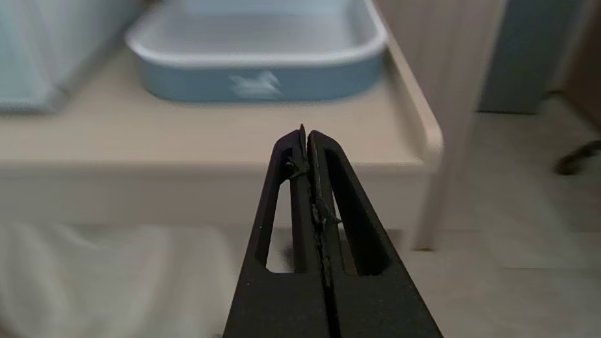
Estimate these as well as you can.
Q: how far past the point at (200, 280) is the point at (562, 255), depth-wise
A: 0.77 m
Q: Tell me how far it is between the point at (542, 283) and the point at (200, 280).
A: 1.17 m
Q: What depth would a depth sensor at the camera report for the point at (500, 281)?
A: 1.38 m
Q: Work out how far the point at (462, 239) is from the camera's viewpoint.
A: 1.52 m
